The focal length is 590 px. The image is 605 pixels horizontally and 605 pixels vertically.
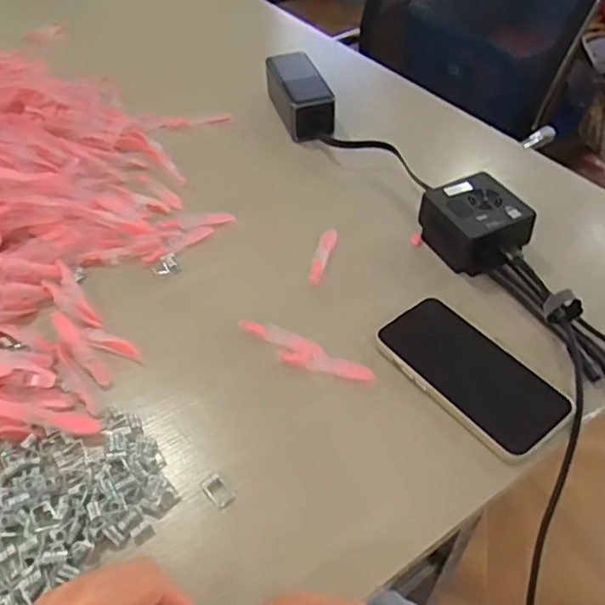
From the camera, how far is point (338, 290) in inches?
20.43

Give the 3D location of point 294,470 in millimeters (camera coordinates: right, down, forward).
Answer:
(-6, 117, 409)

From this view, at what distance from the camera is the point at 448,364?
44.4 centimetres

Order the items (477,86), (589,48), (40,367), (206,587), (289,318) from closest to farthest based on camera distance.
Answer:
1. (206,587)
2. (40,367)
3. (289,318)
4. (589,48)
5. (477,86)

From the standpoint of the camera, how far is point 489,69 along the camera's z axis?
158.6cm

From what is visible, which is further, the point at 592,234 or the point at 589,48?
the point at 589,48

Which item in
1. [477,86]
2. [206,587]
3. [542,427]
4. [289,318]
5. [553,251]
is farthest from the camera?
[477,86]

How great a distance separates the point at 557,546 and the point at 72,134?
1031 mm

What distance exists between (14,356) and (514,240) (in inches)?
16.69

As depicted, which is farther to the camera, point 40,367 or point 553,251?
point 553,251

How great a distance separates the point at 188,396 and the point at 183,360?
36 mm

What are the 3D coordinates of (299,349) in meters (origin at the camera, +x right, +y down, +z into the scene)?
(-0.002, 0.038, 0.476)

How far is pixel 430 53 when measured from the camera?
5.535 feet

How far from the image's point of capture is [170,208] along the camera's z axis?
606 millimetres

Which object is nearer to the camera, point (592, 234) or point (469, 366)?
point (469, 366)

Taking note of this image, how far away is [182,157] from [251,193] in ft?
0.338

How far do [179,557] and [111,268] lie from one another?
28.8cm

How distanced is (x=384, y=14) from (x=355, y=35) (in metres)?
0.647

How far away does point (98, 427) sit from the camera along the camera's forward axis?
428 millimetres

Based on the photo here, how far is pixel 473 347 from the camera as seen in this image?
1.507ft

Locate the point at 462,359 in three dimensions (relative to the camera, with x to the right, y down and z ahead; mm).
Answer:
(122, 44, 447)

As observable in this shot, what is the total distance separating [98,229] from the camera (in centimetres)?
56.3

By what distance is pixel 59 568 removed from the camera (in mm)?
358
